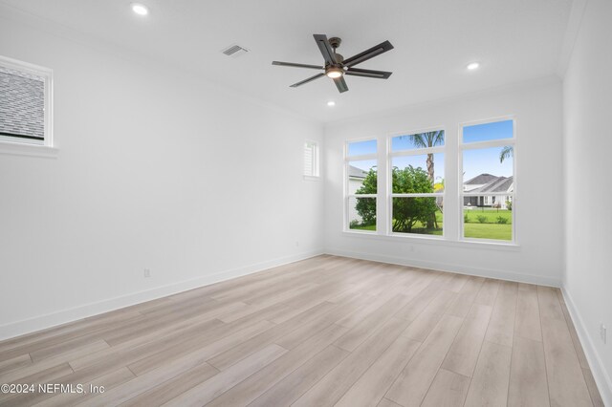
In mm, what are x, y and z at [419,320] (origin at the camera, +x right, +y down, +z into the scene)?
(1187, 1227, 2949)

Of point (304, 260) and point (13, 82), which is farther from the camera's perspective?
point (304, 260)

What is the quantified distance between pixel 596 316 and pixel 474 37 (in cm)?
287

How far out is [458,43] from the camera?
3.20 meters

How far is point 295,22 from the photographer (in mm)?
2830

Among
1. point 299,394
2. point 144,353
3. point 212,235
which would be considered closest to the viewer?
point 299,394

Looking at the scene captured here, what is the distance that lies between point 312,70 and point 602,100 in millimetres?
3033

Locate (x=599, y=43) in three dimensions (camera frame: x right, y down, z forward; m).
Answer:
(2.19, -1.20, 2.10)

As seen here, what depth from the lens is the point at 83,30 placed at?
298 cm

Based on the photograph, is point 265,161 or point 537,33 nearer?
point 537,33

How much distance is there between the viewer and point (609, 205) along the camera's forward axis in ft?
5.91

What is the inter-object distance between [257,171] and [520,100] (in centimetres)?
434

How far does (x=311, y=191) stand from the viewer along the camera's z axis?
6.25 meters

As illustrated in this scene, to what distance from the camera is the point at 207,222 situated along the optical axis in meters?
4.24

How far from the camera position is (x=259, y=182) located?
5066 millimetres

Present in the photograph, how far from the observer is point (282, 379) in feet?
6.47

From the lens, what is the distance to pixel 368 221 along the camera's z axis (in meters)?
6.19

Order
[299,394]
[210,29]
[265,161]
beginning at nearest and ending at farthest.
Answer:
[299,394] < [210,29] < [265,161]

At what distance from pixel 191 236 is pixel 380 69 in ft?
11.5

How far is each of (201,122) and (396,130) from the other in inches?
144

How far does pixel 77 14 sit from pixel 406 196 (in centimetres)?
536

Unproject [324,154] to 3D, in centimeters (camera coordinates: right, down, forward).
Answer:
(44, -116, 662)

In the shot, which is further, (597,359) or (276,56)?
(276,56)
